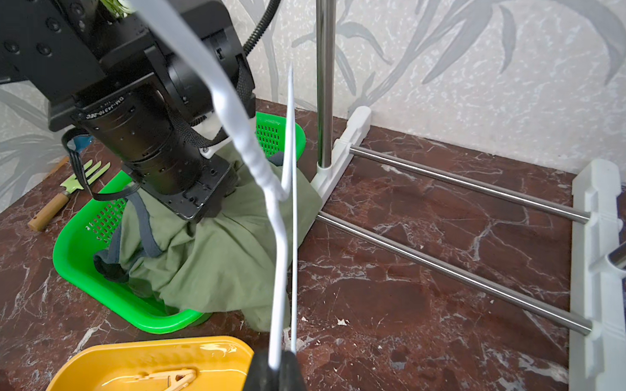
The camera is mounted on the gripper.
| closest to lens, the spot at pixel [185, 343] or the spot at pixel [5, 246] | The spot at pixel [185, 343]. |
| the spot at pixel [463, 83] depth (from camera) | 22.0 inches. |
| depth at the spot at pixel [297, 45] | 25.0 inches. |
